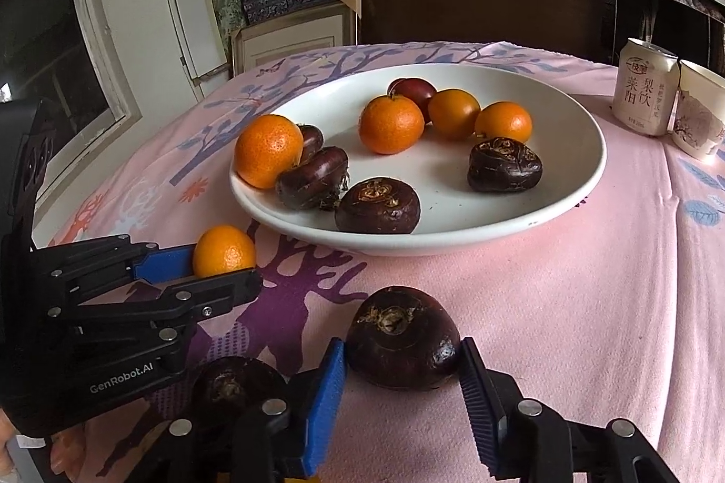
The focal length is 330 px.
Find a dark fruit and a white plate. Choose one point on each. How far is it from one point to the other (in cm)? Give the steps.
Dark fruit: at (402, 341), depth ~ 11.2 cm
White plate: at (458, 218), depth ~ 16.9 cm
Gap in the image plane ~ 5.9 cm
Depth gap = 16.9 - 11.2 = 5.7 cm
Straight-line distance = sqrt(gap in the image plane**2 + depth gap**2) = sqrt(5.9**2 + 5.7**2) = 8.2 cm
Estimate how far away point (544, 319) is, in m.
0.134
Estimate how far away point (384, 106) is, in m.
0.194
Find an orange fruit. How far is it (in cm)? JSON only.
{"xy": [268, 147], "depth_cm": 16.6}
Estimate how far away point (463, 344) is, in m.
0.113
